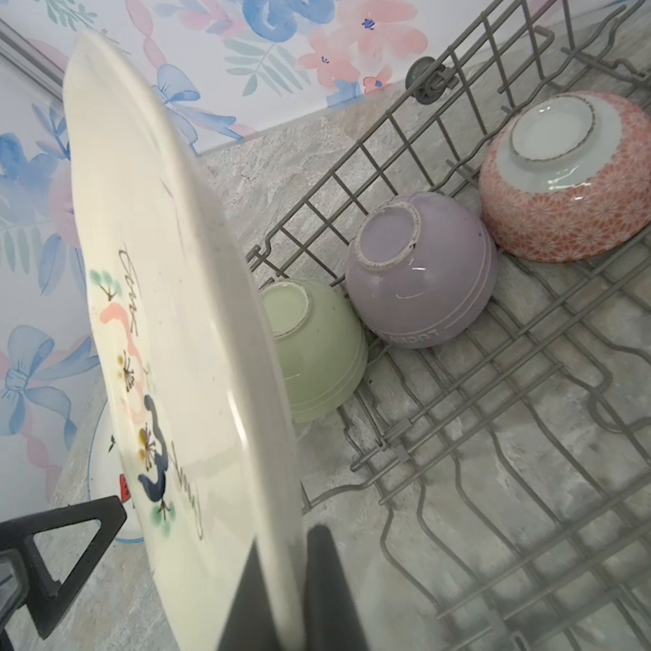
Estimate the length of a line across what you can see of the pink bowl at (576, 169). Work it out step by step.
Actual size ≈ 9.7 cm
Opposite edges: (538, 104), (607, 249)
Apparent size = sqrt((607 - 538)^2 + (249 - 104)^2) = 161 px
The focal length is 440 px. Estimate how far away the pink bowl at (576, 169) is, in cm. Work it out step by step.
Depth = focal length * actual size / apparent size = 440 * 9.7 / 161 = 26.5 cm
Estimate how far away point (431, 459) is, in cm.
31.0
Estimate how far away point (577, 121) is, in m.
0.267
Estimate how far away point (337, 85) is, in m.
0.538
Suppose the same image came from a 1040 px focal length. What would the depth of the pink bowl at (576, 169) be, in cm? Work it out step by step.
Depth = focal length * actual size / apparent size = 1040 * 9.7 / 161 = 62.7 cm
